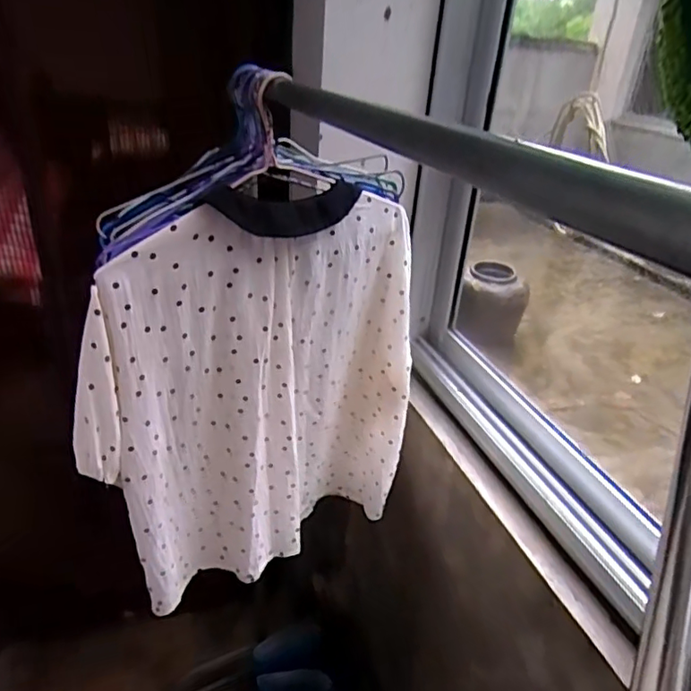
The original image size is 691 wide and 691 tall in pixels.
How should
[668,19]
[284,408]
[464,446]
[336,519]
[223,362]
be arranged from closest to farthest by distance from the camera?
[668,19] < [223,362] < [284,408] < [464,446] < [336,519]

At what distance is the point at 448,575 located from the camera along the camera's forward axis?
3.107ft

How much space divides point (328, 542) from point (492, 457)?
67.7 centimetres

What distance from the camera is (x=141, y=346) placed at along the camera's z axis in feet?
2.079

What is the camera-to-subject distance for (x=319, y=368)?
32.72 inches

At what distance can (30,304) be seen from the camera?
2076 millimetres

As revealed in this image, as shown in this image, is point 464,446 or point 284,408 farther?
point 464,446

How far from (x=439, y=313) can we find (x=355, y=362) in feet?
1.018

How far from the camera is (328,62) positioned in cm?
96.8

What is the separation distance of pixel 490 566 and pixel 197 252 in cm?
60.2

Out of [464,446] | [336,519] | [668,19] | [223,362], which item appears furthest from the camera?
[336,519]

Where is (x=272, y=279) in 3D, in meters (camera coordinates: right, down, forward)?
(-0.088, -0.080, 0.694)

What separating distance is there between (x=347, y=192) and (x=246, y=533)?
0.497 meters

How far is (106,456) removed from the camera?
64.7cm

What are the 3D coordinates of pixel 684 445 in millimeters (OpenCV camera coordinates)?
(183, 54, 311)

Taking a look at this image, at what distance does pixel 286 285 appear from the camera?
71.3 centimetres

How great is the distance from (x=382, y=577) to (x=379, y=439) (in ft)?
2.027

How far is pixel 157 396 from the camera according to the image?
2.200ft

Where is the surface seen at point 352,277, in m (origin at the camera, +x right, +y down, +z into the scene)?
(0.009, -0.092, 0.780)

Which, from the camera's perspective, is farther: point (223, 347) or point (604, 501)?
point (604, 501)

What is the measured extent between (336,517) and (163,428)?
0.813m

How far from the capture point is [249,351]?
0.721 metres
